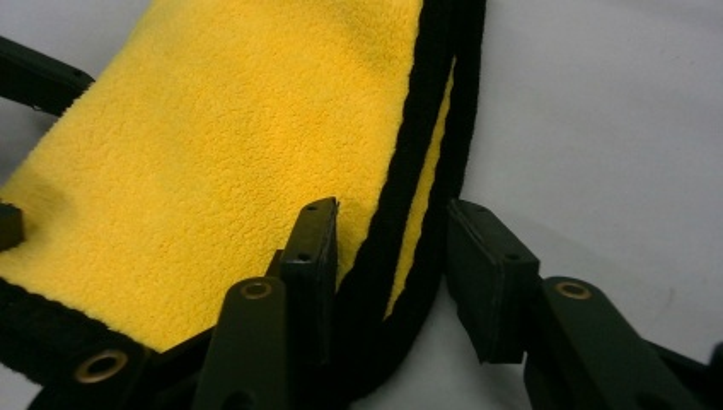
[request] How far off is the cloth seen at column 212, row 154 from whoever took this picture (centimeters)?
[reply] around 11.7 centimeters
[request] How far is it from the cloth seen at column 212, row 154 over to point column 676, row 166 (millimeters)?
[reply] around 145 millimeters
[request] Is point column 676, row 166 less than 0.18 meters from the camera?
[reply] yes
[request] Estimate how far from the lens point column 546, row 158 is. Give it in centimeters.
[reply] around 12.4 centimeters
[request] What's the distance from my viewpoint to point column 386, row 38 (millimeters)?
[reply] around 131 millimeters
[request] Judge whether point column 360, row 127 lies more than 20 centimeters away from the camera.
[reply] no
